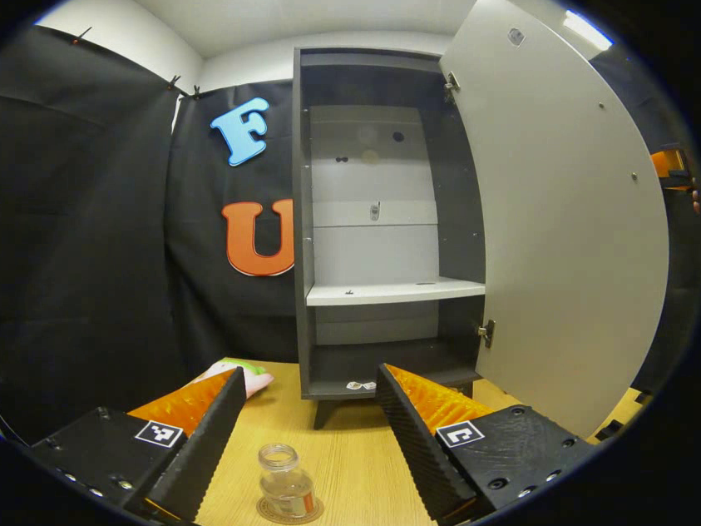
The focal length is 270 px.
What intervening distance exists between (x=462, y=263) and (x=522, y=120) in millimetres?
367

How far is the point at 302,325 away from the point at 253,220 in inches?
23.03

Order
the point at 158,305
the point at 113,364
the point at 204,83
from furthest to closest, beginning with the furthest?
the point at 204,83, the point at 158,305, the point at 113,364

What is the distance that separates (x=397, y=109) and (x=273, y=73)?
1142mm

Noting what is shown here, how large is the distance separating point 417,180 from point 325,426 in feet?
2.47

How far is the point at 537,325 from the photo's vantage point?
30.2 cm

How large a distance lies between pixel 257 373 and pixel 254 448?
0.24 metres

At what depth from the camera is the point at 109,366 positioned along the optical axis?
0.55 meters

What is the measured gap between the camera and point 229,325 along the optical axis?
88.8 centimetres

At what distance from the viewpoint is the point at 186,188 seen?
848 mm

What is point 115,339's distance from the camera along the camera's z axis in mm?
597

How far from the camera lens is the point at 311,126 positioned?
0.67m

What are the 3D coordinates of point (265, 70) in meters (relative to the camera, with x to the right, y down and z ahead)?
(-0.491, -1.391, 1.200)

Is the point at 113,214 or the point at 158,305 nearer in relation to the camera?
the point at 113,214

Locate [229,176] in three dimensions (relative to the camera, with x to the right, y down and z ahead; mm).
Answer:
(-448, -370, 870)

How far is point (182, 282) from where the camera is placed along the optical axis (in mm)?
866

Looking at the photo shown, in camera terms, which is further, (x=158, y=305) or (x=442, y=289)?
(x=158, y=305)

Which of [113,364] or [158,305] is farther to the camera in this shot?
[158,305]

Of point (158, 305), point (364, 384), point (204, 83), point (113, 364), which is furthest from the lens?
point (204, 83)

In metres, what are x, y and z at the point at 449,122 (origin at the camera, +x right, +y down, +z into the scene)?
(0.241, -0.361, 0.508)

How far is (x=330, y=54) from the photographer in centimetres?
41.7

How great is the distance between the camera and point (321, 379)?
0.49 meters

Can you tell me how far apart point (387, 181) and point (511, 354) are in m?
0.57
